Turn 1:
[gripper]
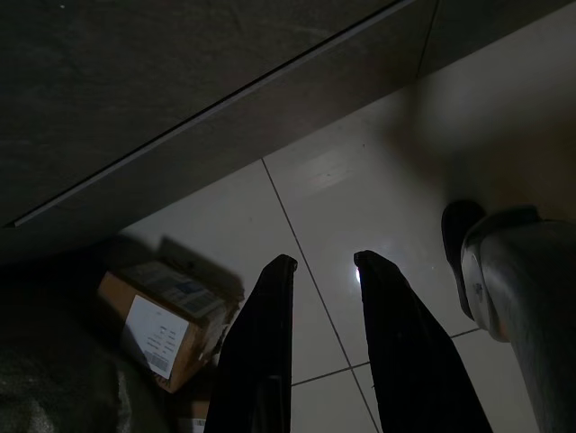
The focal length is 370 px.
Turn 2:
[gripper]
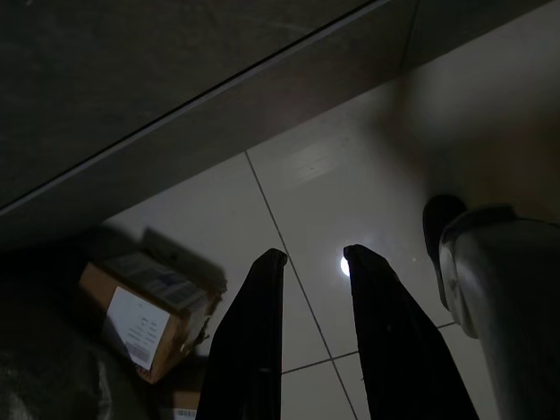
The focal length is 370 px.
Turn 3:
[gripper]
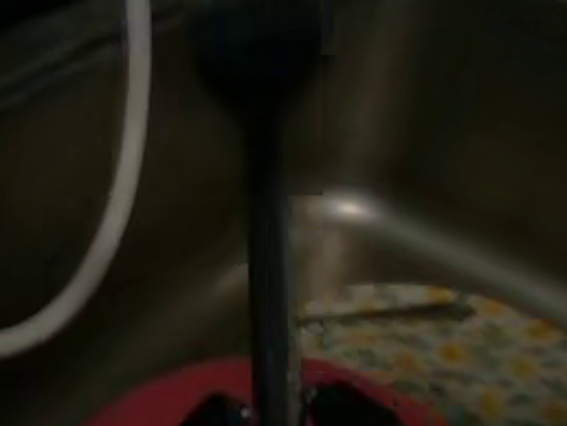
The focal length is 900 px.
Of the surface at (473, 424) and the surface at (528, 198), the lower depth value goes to the surface at (473, 424).
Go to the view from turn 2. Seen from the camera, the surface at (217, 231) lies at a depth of 73 centimeters.
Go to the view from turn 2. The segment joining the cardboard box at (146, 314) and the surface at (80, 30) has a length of 47 centimeters.
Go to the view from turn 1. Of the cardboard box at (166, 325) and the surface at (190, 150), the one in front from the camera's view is the surface at (190, 150).
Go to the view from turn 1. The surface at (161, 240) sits 78 centimeters from the camera.
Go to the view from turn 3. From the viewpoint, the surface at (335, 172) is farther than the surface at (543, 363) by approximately 8 centimeters.
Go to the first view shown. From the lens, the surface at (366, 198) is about 66 centimeters away.
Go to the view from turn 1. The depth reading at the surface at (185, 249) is 77 centimeters.
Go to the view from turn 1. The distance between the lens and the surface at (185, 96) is 30 centimeters.
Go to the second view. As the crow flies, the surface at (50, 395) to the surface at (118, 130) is 36 centimeters.
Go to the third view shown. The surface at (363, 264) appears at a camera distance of 57 centimeters.
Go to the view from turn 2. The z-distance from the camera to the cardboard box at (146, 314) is 57 centimeters.
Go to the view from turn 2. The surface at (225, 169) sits 71 centimeters from the camera.
